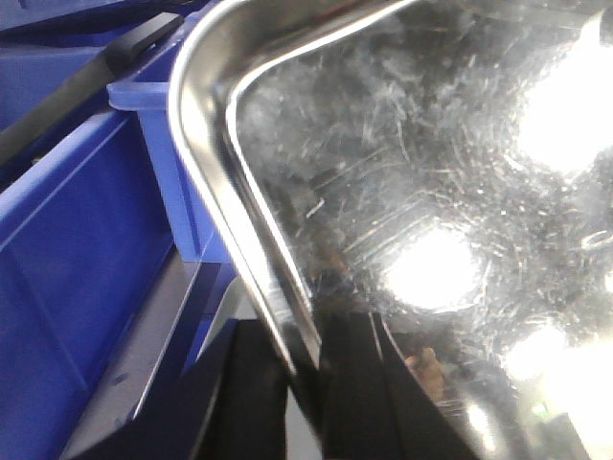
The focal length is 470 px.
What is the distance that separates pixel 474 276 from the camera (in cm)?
14.9

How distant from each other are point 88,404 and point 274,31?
323 mm

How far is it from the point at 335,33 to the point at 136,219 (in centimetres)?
35.1

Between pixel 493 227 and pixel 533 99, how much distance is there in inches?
1.61

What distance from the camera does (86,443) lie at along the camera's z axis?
33.2cm

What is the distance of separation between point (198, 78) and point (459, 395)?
123 mm

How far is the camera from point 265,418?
0.270 ft

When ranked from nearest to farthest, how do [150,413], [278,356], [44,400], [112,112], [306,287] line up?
1. [150,413]
2. [278,356]
3. [306,287]
4. [44,400]
5. [112,112]

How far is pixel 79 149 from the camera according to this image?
0.336m

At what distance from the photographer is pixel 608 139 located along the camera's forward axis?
149 millimetres

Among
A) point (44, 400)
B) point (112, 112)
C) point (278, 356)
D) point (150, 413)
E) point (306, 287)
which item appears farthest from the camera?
point (112, 112)

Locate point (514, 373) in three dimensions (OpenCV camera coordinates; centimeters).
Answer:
(6.9, 5.2, 15.0)

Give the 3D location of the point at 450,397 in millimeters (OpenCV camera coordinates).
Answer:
(49, 58, 149)

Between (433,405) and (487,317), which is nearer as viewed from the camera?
(433,405)

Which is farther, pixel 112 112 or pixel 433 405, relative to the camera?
pixel 112 112

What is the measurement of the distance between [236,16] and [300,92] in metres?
0.029

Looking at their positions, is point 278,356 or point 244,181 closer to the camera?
point 278,356

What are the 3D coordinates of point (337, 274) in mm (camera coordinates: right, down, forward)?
(13, 20, 142)

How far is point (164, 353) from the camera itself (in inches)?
14.92

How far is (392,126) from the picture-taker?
0.146 metres

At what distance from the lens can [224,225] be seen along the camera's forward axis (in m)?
0.128

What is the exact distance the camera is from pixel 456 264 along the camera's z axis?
5.87 inches
